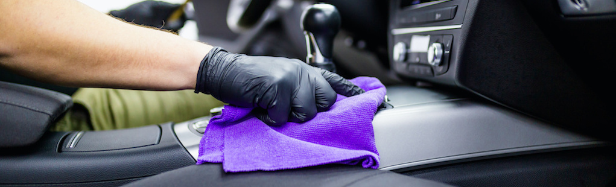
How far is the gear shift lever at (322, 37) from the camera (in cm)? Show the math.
Opposite edges: (323, 3), (316, 67)
Real size ≈ 12.4 cm
Apparent size = √((323 - 316)² + (67 - 3)²) = 64 px
Focal length ≈ 340 px
Distance from the camera = focal length · real size / apparent size = 340 · 12.4 / 64 = 65.9 cm
